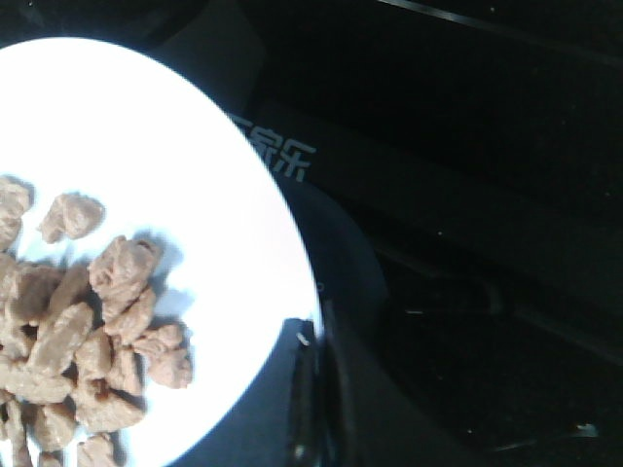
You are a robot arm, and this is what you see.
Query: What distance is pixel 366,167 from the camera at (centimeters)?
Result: It's 18.2 centimeters away.
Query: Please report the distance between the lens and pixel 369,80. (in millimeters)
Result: Approximately 185 millimeters.
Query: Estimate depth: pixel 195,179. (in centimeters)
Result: I'd estimate 14.1 centimeters.
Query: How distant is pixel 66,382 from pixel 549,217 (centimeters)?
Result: 16.2 centimeters or so.
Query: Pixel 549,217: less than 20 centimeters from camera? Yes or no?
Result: Yes.
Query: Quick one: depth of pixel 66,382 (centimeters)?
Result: Looks like 14.4 centimeters.
